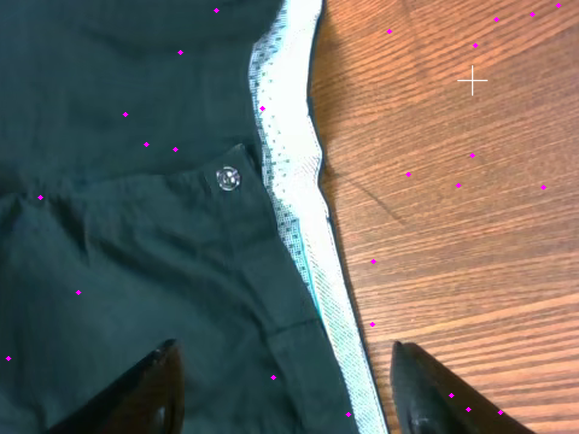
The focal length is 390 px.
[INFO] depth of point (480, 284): 202 mm.
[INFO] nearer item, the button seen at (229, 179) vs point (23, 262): The button seen at (229, 179).
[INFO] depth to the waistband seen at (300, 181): 238 mm.
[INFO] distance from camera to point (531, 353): 193 mm.
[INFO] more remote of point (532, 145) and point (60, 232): Point (60, 232).
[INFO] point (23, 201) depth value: 351 mm.
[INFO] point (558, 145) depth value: 184 mm.
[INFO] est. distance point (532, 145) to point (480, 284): 74 mm.
